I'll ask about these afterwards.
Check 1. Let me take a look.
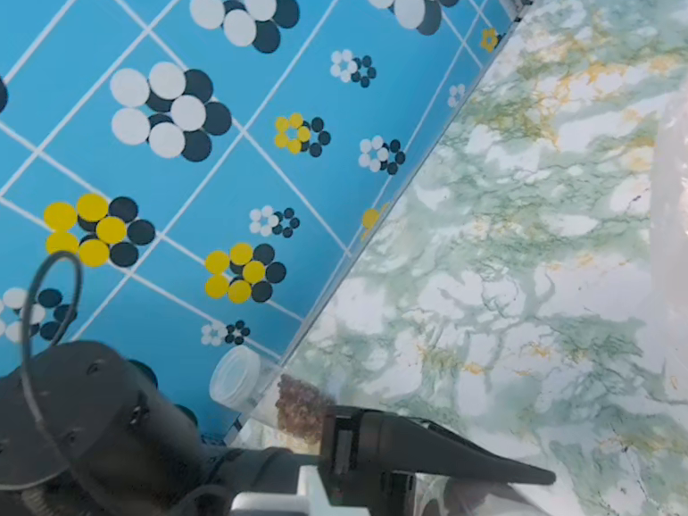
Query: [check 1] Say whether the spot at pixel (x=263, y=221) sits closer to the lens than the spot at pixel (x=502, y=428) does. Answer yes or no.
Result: No
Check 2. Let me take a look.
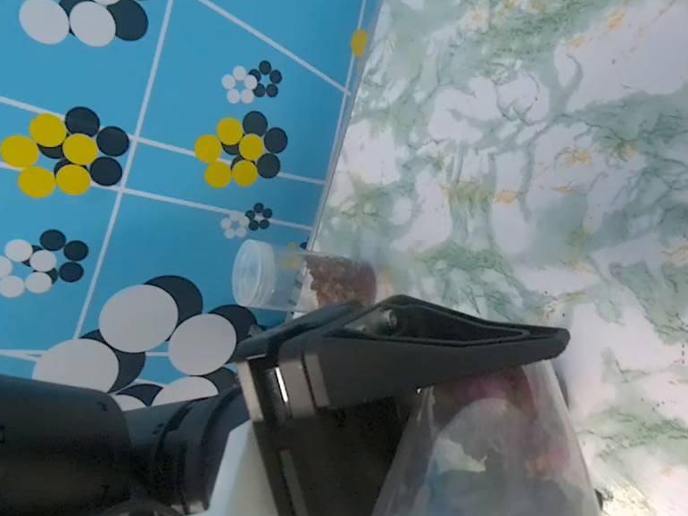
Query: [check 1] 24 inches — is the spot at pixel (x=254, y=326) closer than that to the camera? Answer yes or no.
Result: No
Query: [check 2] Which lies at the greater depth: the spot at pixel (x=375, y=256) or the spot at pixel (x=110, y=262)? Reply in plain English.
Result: It would be the spot at pixel (x=110, y=262).
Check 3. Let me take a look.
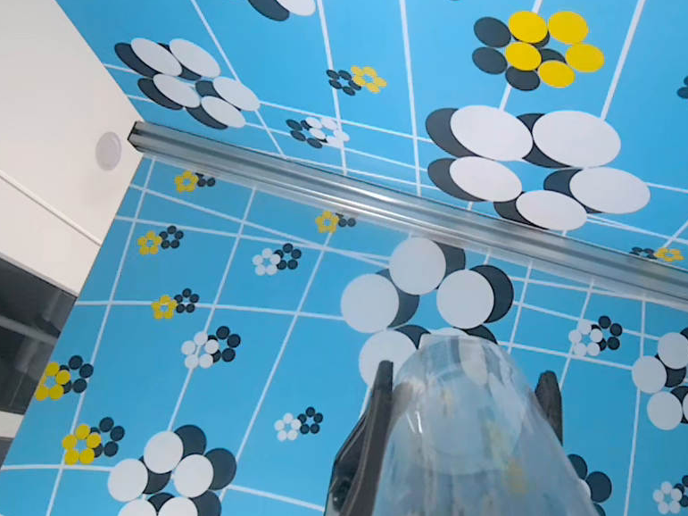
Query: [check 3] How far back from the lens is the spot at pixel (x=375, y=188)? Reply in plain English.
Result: Approximately 32.3 inches.
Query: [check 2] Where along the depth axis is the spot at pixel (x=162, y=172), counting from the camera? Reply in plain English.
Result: Looks like 26.8 inches.
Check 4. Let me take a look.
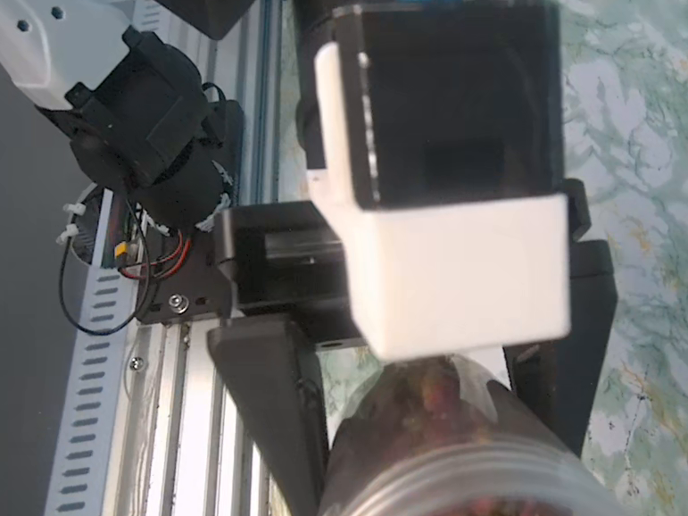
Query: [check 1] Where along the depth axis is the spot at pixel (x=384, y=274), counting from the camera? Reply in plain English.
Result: About 27.6 inches from the camera.
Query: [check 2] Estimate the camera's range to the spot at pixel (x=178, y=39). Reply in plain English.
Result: About 25.5 inches from the camera.
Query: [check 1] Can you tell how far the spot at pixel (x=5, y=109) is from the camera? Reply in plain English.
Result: Depth: 25.5 inches.
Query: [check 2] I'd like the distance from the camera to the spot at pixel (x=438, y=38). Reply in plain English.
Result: I'd estimate 21.5 inches.
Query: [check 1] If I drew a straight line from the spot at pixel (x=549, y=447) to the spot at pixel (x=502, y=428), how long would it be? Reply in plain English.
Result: About 1.9 inches, straight-line.
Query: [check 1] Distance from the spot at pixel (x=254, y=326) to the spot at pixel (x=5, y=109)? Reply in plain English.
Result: Close to 13.1 inches.
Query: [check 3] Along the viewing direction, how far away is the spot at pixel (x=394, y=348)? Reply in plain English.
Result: 30.8 inches.
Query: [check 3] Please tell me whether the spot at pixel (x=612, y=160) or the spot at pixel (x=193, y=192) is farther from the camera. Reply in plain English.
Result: The spot at pixel (x=193, y=192).
